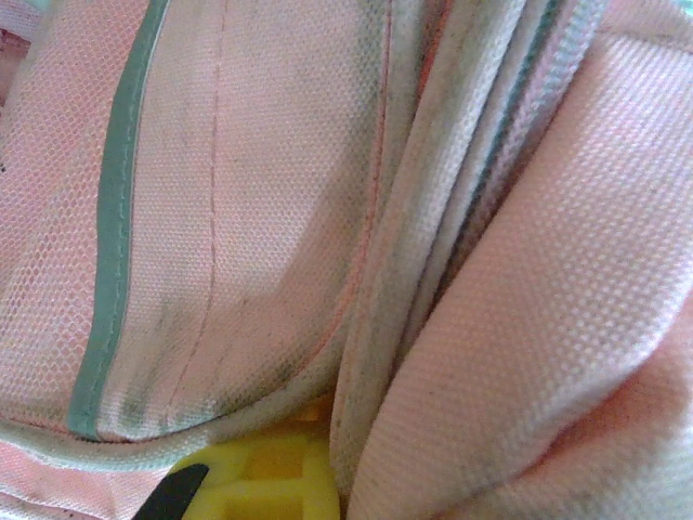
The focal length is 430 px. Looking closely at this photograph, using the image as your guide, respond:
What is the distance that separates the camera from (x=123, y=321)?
0.10 m

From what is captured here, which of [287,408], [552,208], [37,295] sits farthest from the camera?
[37,295]

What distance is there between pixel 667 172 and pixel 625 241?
0.040ft

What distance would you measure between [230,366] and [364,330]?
0.03m

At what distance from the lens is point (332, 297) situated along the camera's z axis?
0.280 feet

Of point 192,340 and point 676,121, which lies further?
point 192,340

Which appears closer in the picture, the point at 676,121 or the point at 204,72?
the point at 676,121

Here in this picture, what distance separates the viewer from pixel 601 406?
5.7 centimetres

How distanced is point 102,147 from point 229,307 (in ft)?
0.17

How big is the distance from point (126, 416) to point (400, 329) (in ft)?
0.20

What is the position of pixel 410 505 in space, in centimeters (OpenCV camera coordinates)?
(0.9, 3.5, 6.1)

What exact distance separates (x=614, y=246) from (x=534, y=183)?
1.4 centimetres

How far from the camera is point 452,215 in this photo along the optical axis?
70 mm

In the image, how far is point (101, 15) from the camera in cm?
10.6

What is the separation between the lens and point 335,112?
0.09 meters

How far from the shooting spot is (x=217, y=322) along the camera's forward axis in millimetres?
94

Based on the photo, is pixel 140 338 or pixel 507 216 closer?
pixel 507 216

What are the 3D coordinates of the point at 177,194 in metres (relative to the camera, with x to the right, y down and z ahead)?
(-0.039, -0.016, 0.100)

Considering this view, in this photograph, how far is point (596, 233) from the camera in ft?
0.19

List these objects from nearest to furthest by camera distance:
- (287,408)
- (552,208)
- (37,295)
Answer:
(552,208) → (287,408) → (37,295)

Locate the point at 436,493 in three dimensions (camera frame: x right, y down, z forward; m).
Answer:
(0.013, 0.032, 0.060)

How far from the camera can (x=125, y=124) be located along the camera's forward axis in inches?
4.06
